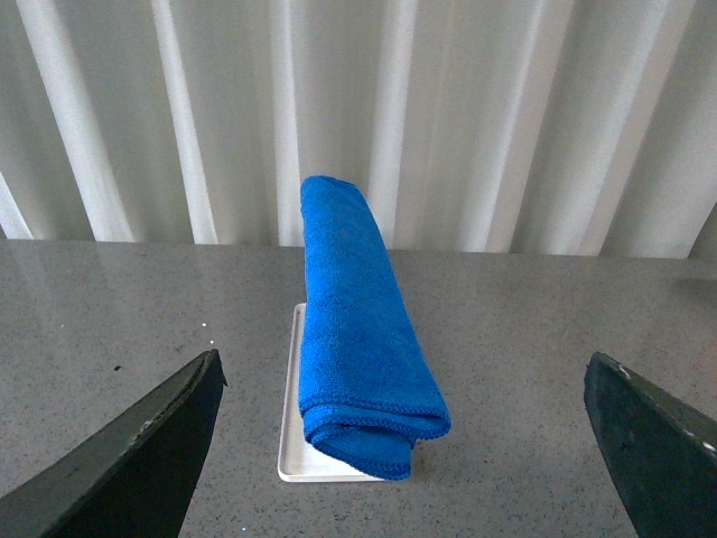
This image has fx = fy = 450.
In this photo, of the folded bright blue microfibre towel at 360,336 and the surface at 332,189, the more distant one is the surface at 332,189.
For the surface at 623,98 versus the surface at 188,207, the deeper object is the surface at 188,207.
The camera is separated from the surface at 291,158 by 25.3 inches.
